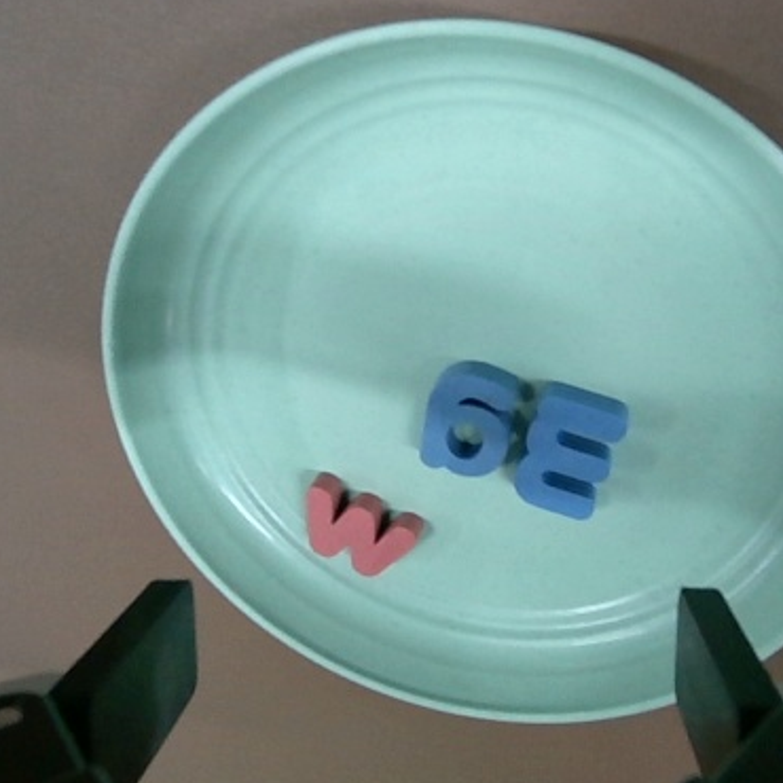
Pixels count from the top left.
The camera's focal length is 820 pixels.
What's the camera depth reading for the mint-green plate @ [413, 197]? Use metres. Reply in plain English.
I'd estimate 0.207 meters.
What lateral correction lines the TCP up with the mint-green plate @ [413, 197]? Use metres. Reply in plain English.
Maybe 0.009 meters left.
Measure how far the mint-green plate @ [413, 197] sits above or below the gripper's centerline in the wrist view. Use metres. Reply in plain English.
Move 0.088 meters up.
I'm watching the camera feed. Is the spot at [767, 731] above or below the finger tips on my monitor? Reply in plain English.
The spot at [767, 731] appears below the finger tips in the 2D image.
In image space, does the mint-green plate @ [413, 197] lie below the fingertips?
No.
